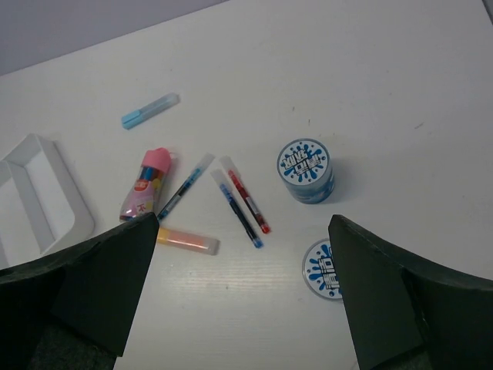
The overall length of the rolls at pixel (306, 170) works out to 8.8cm.
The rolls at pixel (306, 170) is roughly 6.1cm across.
